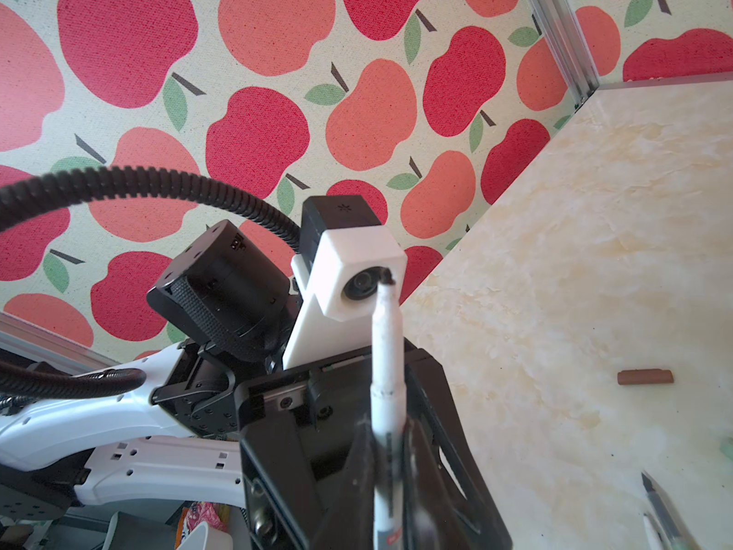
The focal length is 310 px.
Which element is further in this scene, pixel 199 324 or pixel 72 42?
pixel 72 42

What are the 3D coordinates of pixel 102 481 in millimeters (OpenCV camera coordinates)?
(-261, 192, 334)

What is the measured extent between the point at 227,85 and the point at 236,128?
5.7 cm

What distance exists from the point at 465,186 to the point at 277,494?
0.631m

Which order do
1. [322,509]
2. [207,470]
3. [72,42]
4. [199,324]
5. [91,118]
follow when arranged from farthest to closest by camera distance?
1. [91,118]
2. [72,42]
3. [207,470]
4. [199,324]
5. [322,509]

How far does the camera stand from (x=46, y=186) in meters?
0.086

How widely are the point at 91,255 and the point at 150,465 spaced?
0.375m

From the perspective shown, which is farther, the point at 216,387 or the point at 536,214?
the point at 536,214

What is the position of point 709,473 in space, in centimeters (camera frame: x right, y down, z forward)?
(26.9, 14.6, 22.8)

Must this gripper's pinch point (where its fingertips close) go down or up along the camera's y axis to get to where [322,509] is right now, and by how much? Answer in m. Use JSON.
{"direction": "down", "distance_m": 0.031}

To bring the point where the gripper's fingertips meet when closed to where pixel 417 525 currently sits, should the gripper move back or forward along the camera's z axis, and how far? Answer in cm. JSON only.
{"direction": "back", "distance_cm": 3.6}

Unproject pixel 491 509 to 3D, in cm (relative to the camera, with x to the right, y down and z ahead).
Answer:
(4.9, 8.4, 11.9)

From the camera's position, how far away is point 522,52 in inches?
21.99

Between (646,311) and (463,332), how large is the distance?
0.232 metres

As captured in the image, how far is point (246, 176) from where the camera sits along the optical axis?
54.2 cm

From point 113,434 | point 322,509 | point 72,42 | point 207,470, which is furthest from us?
point 72,42

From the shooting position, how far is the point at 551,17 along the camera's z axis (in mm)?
526

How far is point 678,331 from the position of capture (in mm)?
284

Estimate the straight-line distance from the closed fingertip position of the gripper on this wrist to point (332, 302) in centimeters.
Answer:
4.4

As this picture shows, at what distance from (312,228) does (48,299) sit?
27.26 inches

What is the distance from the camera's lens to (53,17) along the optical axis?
0.415 m

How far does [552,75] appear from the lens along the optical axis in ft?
1.927

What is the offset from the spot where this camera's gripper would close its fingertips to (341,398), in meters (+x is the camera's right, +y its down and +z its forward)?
(-0.017, 0.010, 0.058)

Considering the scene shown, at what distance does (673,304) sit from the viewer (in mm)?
297

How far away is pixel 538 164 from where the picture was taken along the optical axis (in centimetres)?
56.0

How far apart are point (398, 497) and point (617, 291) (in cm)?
38.8

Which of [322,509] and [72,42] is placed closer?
[322,509]
